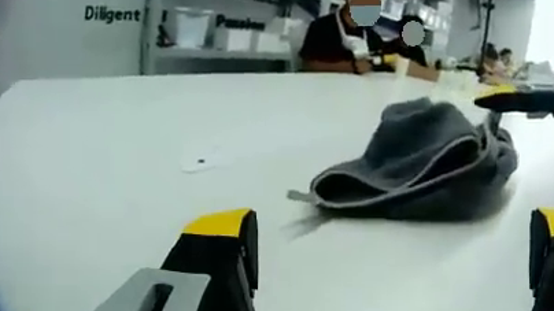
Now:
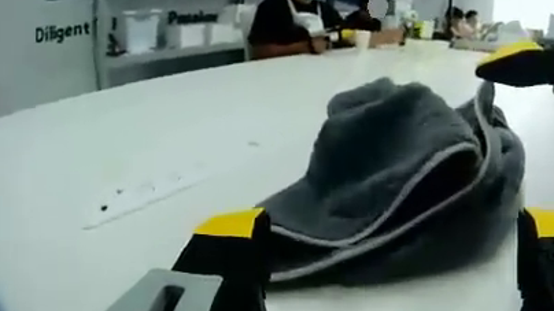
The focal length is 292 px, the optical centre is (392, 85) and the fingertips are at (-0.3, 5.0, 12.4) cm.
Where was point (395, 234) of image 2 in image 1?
[421, 186]
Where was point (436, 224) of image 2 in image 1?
[448, 184]
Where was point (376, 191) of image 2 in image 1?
[413, 163]
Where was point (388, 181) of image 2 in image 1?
[421, 157]
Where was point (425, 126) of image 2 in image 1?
[448, 127]
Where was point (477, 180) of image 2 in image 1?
[477, 162]
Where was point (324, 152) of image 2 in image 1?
[380, 139]
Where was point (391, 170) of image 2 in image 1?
[423, 151]
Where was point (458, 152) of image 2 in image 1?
[466, 141]
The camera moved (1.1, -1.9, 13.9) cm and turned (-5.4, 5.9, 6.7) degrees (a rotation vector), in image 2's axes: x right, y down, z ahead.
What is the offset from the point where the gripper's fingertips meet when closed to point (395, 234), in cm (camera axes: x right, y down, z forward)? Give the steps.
In image 1: (421, 186)
Lens distortion: too large to triangulate
Depth by eye ≈ 16.4 cm
Right of the camera ≈ 0.2 cm
Down from the camera ≈ 9.3 cm
Offset = (right, down, depth) − fingertips = (0.2, 9.3, 16.4) − (-0.3, 5.0, 12.4) = (0.5, 4.3, 4.0) cm
Would the fingertips close on that exact spot? no
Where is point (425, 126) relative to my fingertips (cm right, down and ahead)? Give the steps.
In image 1: (448, 127)
Lens distortion: small
Corrected for the turn = (448, 127) rotated by (5.4, -5.9, -6.7) degrees = (420, 94)
Parallax in y = 94 − 126 = -32 px
Pixels from centre = 94 − 85 = 9 px
Depth = (focal length × move down − pixels from centre × move ahead) ÷ parallax = (292 × (-1.9) − 9 × 13.9) ÷ (-32) = (-554.8 − 125.1) ÷ (-32) = -679.9 ÷ (-32) = 21.2 cm
Right of the camera = (x − centre x) × depth ÷ focal length = (425 − 392) × 21.2 ÷ 292 = 2.4 cm
Down from the camera = (y − centre y) × depth ÷ focal length = (126 − 85) × 21.2 ÷ 292 = 3.0 cm
Offset = (right, down, depth) − fingertips = (2.4, 3.0, 21.2) − (-0.3, 5.0, 12.4) = (2.7, -2.0, 8.8) cm
Would the fingertips close on that exact spot? no
